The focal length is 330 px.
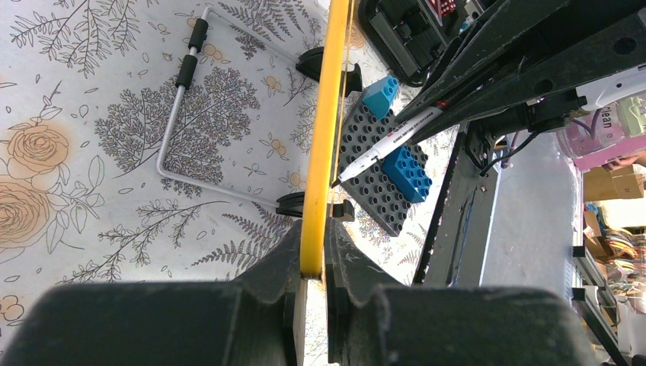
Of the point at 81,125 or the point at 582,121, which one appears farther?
the point at 582,121

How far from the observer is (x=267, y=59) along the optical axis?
30.6 cm

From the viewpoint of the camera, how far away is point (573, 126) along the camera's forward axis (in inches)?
32.21

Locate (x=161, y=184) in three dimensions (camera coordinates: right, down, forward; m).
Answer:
(-0.116, -0.002, 0.231)

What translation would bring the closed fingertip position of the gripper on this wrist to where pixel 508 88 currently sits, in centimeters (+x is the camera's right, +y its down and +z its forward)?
(9.9, -7.1, 2.2)

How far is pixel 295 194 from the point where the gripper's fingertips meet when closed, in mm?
136

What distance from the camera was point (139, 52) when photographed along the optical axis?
0.236 m

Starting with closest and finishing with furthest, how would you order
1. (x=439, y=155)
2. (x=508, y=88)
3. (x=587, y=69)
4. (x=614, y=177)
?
(x=587, y=69) < (x=508, y=88) < (x=439, y=155) < (x=614, y=177)

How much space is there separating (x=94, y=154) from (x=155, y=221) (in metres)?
0.057

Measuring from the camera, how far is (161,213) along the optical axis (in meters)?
0.228

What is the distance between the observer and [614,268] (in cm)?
256.1

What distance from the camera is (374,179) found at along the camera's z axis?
357mm

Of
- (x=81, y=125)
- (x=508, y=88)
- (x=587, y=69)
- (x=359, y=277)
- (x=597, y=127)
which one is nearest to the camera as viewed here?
(x=359, y=277)

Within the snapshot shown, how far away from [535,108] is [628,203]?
3187mm

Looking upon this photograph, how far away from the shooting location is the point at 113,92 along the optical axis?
221 millimetres

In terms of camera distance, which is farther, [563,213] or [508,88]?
[563,213]

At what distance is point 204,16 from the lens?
10.63 inches

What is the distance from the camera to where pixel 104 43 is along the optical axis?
222 millimetres

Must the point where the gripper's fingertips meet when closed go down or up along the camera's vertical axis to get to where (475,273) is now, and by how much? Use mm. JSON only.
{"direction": "down", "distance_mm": 109}

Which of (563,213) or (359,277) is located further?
(563,213)

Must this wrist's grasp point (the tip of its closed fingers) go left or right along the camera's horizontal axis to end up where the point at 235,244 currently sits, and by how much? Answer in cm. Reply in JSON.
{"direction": "left", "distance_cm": 6.9}

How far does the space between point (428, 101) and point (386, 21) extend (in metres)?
0.252

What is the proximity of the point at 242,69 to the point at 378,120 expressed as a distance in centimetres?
16.8

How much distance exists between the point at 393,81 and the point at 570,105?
0.279 meters

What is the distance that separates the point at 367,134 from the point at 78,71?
0.260 m

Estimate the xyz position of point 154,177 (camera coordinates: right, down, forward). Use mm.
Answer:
(-120, -6, 229)

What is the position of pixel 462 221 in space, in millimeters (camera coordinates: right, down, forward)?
(204, 52, 482)
